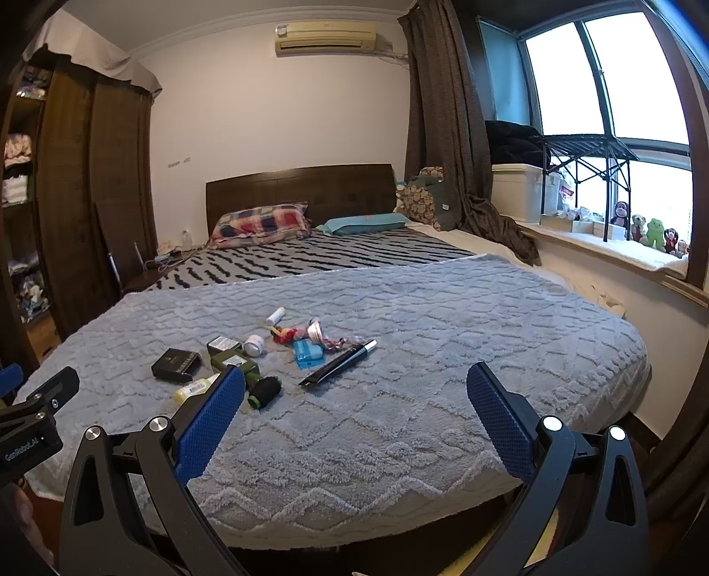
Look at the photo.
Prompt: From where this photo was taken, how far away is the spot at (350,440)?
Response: Close to 0.271 m.

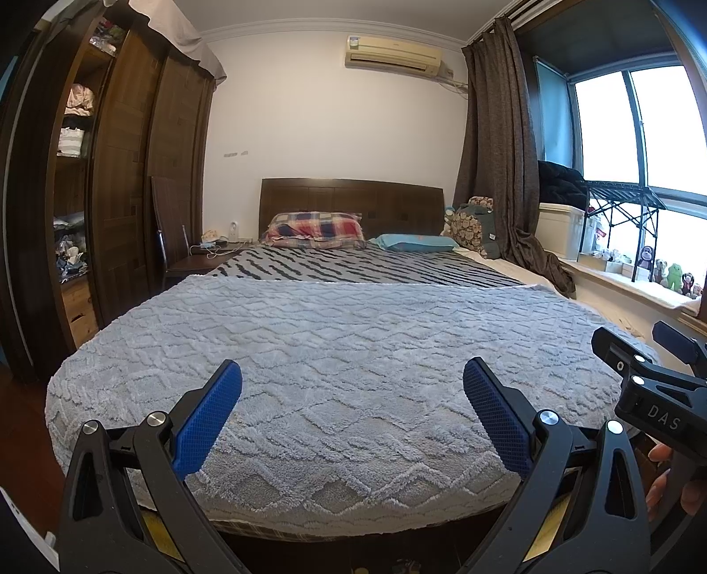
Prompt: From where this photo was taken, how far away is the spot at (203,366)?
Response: Close to 0.401 m.

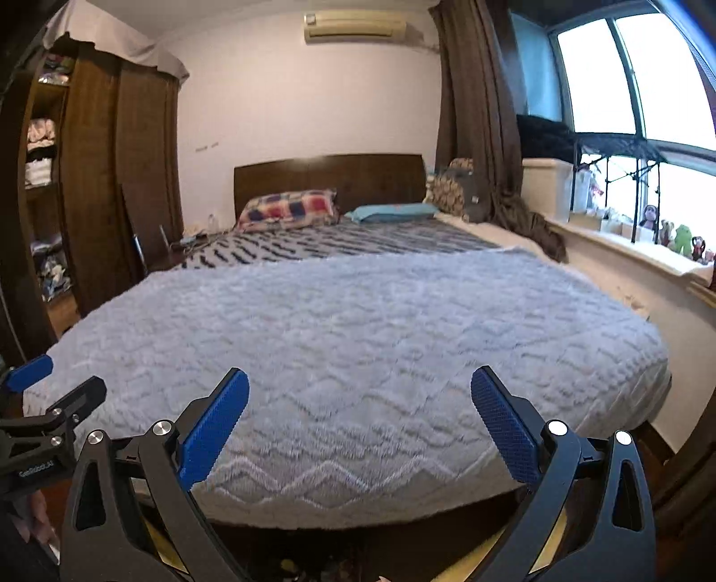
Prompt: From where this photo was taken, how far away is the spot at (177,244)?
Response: Close to 1.681 m.

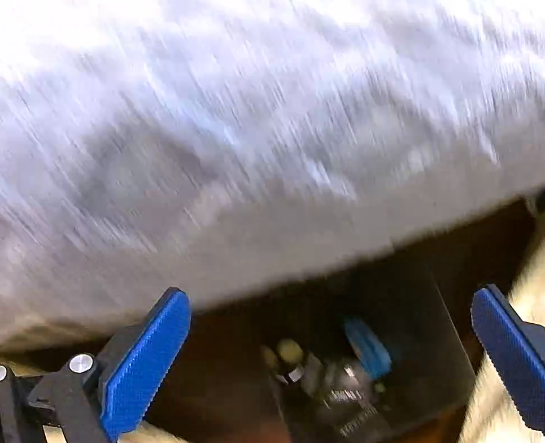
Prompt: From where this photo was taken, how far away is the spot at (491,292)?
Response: Close to 0.091 m.

